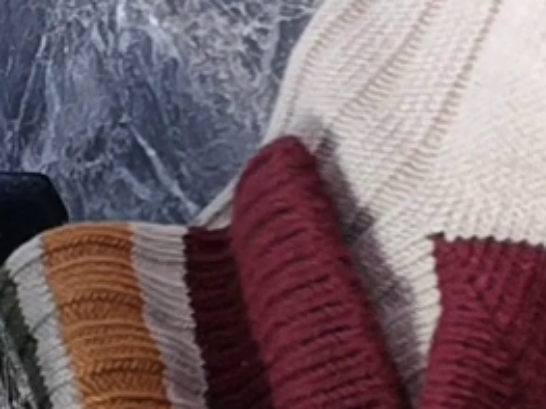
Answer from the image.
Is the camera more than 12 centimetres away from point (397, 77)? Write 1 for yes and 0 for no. 0
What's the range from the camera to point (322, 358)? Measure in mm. 92 millimetres
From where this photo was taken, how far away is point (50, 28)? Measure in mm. 223 millimetres
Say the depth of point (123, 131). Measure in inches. 6.9 inches
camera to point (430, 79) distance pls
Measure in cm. 9.2 centimetres
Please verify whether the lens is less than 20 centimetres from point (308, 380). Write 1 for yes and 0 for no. 1
